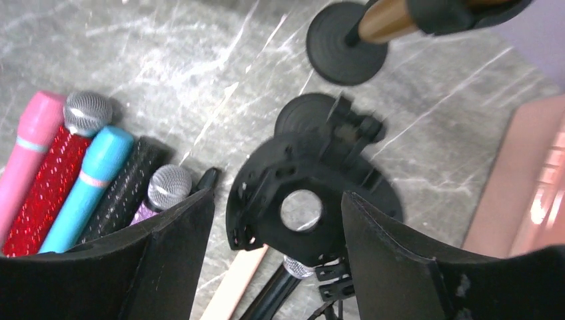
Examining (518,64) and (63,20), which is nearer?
(63,20)

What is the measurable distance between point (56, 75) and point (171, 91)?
150mm

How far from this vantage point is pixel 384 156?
408mm

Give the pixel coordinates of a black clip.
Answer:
(453, 10)

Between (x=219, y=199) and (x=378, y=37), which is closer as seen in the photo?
(x=378, y=37)

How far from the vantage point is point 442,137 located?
1.344 feet

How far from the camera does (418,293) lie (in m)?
0.061

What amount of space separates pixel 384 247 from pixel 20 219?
0.460 metres

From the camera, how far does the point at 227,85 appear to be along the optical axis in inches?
15.25

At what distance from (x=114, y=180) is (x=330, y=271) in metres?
0.298

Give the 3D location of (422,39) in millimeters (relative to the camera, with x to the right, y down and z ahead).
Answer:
(185, -164, 394)

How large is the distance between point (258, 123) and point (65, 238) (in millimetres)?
290

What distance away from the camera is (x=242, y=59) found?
1.263 ft

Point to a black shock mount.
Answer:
[266,187]

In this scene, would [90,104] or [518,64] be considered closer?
[90,104]

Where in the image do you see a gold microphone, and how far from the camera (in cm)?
(383, 20), 20.0 cm

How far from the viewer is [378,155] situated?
40.8cm

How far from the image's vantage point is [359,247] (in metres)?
0.111

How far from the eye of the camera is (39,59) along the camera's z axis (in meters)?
0.372

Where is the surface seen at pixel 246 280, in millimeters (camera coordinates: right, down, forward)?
(-55, 161, 383)
